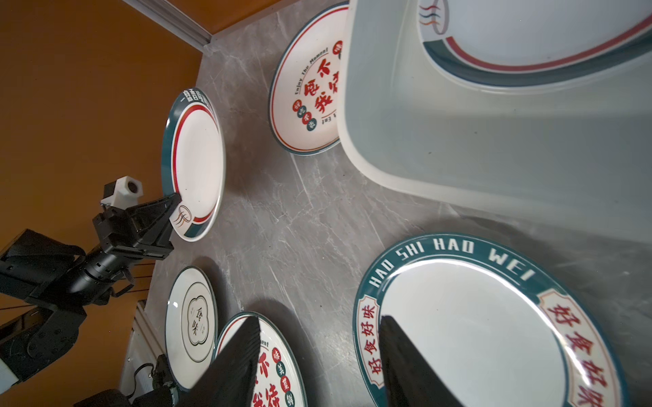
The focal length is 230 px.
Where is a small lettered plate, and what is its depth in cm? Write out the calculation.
Location: (304, 92)
Edges: (301, 154), (311, 19)
Apparent size = √((311 - 301)² + (154 - 19)²) = 135 px
True size ≈ 19.5 cm
Depth = focal length · true size / apparent size = 230 · 19.5 / 135 = 33.2 cm
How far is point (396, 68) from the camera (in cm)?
25.3
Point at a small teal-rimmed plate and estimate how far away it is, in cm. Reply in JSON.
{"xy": [193, 157], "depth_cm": 35.8}
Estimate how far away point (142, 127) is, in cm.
58.1
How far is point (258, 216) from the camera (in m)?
0.39
